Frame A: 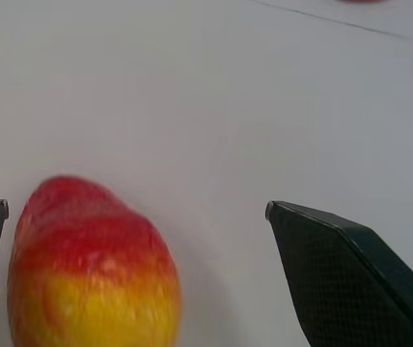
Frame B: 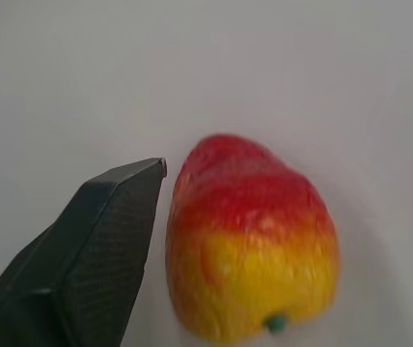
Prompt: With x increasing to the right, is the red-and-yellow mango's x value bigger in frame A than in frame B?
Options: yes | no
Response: no

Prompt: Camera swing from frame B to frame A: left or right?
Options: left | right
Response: right

